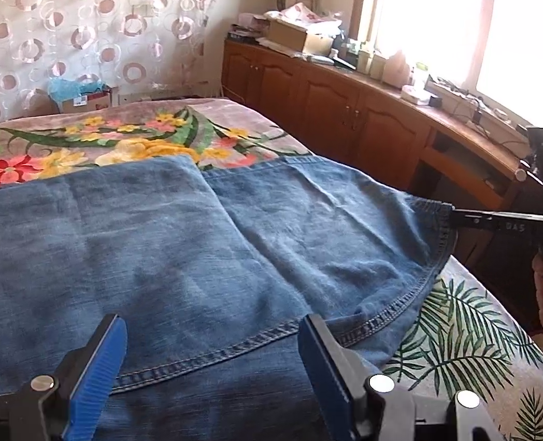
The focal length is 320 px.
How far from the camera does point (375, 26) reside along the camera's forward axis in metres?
1.592

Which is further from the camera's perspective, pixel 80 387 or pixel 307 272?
pixel 307 272

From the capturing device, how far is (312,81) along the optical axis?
1.513 meters

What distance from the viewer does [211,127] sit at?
1.114 m

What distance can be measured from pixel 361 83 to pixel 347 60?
1.378 ft

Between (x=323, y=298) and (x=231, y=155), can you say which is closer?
(x=323, y=298)

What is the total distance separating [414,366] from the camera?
21.3cm

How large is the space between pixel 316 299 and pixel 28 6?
1.866 meters

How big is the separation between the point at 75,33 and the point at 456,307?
1937 millimetres

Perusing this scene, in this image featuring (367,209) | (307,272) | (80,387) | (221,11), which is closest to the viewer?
(80,387)

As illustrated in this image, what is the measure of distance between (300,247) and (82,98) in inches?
63.19

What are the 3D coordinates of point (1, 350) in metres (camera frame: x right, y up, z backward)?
(-0.154, -0.076, -0.125)

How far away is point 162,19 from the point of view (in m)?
1.535

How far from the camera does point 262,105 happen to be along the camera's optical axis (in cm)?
186.1

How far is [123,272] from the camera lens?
0.623 feet

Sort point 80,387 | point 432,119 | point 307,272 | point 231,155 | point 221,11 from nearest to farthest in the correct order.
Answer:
point 80,387, point 307,272, point 231,155, point 432,119, point 221,11

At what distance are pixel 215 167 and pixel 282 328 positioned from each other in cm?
75.8

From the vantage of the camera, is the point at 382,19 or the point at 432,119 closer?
the point at 432,119

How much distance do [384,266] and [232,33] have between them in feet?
6.771

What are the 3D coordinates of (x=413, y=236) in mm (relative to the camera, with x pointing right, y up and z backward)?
(155, -15, -323)

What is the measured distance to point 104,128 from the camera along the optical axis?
3.216 ft

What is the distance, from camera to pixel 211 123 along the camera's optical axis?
3.761ft

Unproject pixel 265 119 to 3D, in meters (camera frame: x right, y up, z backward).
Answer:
(-0.016, 0.412, -1.265)
